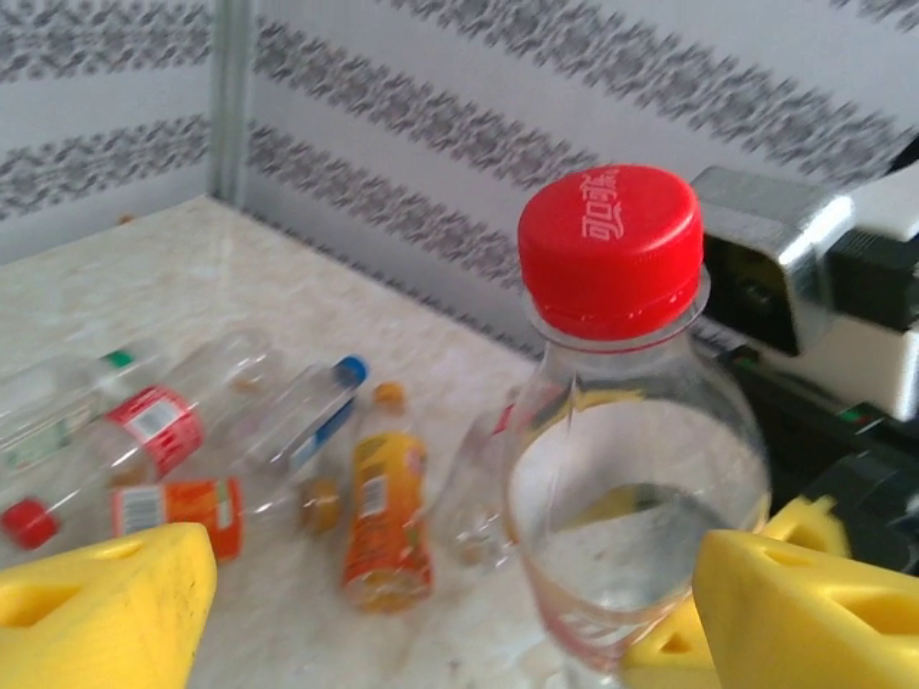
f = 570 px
Q1. Which way along the left-right axis of the frame is the red cap at x=610, y=244 from the hand?
[A] right
[B] left
A1. [A]

Q2. Would the gripper need to travel left to come in line with the orange bottle, which stays still?
[A] No
[B] Yes
A2. [B]

Q3. Which way does the orange bottle need to move relative to the camera to reach the red cap at x=610, y=244, farther or closer?
[A] farther
[B] closer
A3. [B]

